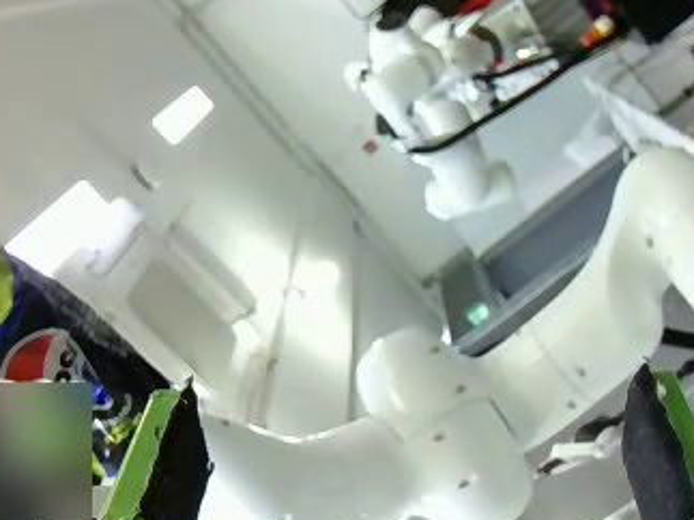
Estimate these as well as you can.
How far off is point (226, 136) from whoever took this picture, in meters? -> Maybe 4.726 m.
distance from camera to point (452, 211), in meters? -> About 1.694 m from the camera.
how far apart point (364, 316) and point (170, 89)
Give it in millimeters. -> I'd say 1771 mm.
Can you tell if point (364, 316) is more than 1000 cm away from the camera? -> No.
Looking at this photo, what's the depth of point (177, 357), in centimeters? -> Its depth is about 277.1 cm.
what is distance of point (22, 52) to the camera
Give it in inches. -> About 126.7 in from the camera.
